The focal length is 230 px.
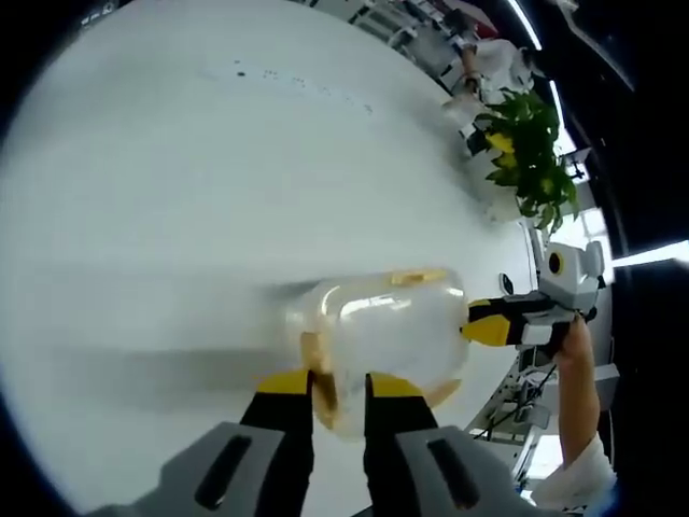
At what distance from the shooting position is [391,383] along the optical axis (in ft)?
0.312

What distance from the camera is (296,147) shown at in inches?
8.33

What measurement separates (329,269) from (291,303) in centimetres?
4.8

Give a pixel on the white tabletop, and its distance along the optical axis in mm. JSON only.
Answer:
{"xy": [215, 162], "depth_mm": 163}

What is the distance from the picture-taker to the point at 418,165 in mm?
337

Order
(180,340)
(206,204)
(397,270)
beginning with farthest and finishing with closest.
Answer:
(397,270)
(206,204)
(180,340)

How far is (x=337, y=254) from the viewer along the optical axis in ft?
0.703

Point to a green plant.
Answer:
(528, 145)

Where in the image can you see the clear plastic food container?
(382, 329)

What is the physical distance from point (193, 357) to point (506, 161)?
22.83 inches

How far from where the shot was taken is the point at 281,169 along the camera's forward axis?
0.648 feet

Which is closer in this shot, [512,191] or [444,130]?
[512,191]

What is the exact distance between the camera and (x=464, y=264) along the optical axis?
14.10 inches

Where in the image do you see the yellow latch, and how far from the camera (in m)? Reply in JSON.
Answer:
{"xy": [319, 364], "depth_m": 0.107}

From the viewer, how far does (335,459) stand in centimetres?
16.6

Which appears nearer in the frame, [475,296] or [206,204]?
[206,204]

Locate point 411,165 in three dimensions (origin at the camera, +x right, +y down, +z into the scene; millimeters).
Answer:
(114, -163, 325)

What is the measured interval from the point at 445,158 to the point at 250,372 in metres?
0.507

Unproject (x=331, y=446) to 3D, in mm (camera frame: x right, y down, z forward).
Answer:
(-9, 172, 168)

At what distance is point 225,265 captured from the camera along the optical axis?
157 mm

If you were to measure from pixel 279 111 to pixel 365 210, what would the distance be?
155mm
